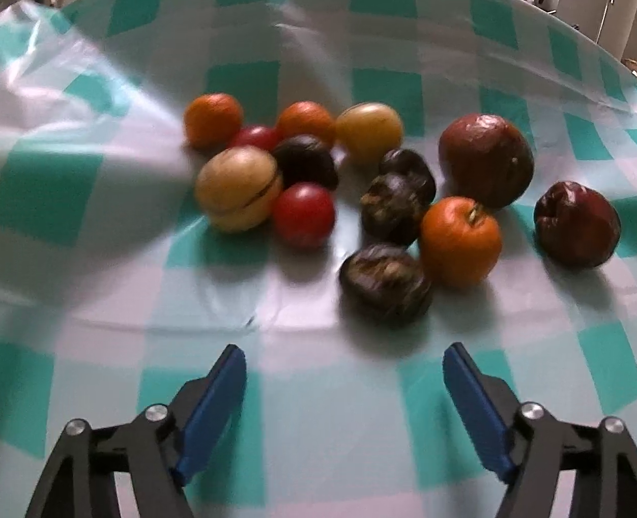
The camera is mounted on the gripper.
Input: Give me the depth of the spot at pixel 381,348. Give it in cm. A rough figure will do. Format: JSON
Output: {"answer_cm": 13}
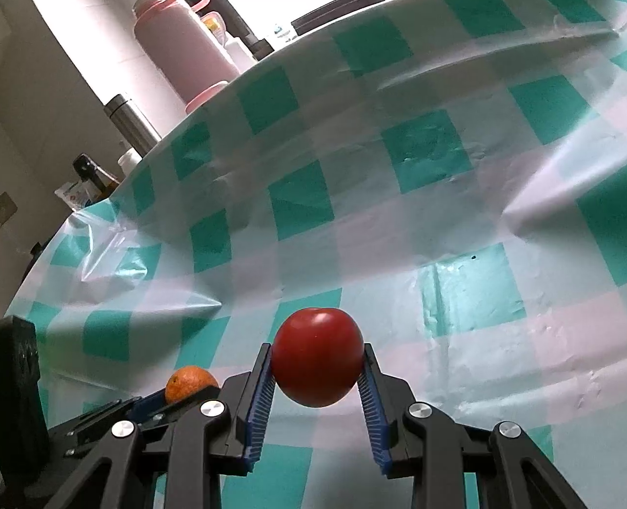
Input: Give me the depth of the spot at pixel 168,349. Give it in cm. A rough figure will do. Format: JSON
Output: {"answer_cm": 26}
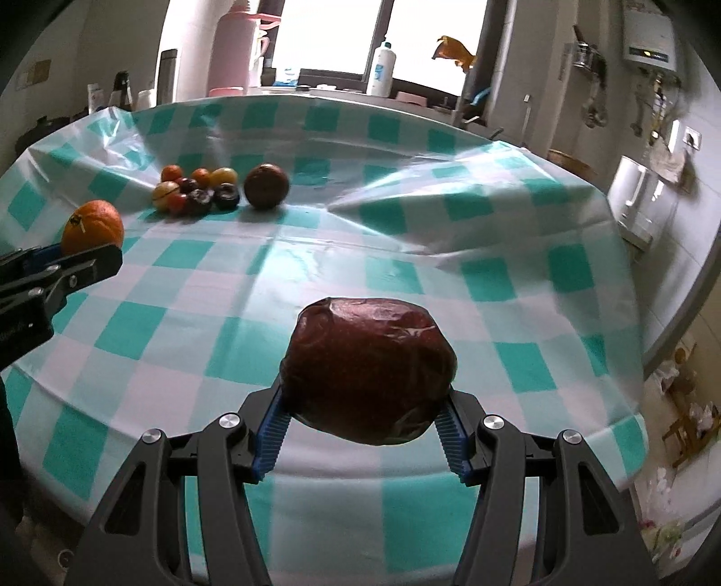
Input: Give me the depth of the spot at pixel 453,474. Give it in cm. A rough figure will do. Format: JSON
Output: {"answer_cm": 13}
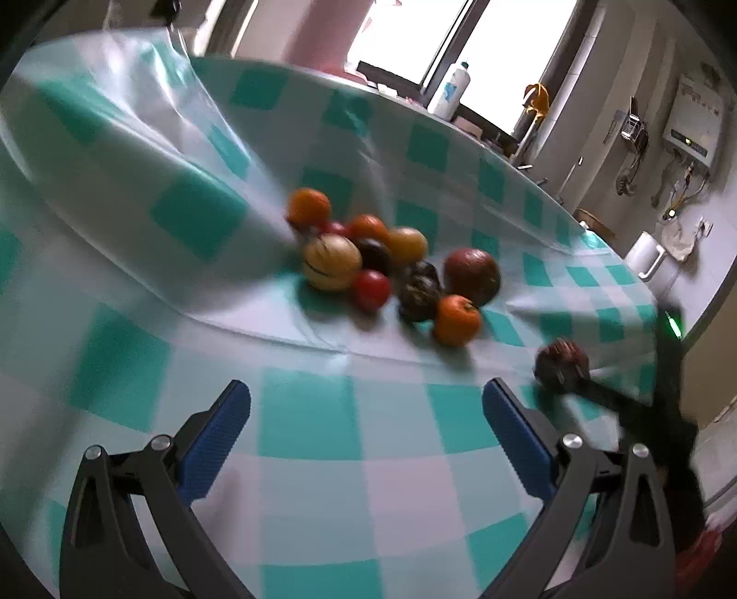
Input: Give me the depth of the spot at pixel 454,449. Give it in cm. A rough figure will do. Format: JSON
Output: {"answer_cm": 17}
